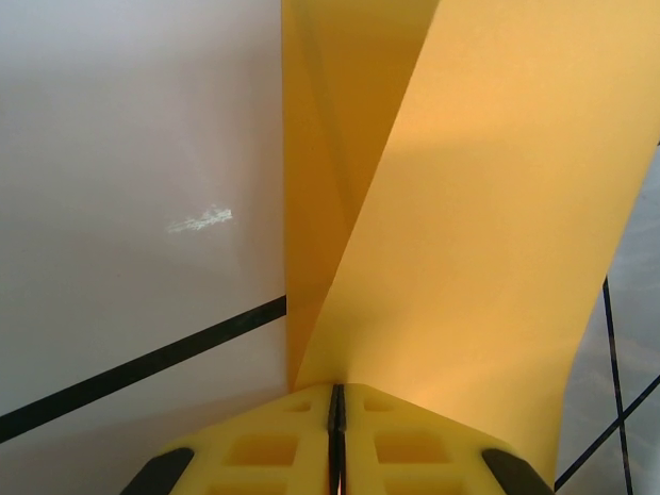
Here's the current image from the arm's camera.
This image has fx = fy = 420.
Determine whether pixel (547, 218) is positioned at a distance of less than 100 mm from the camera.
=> No.
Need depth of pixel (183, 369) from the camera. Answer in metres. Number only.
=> 0.077
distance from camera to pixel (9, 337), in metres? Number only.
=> 0.064
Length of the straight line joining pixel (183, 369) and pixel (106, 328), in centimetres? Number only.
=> 1.5
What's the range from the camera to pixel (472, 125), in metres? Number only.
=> 0.110
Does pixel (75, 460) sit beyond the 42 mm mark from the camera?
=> Yes.
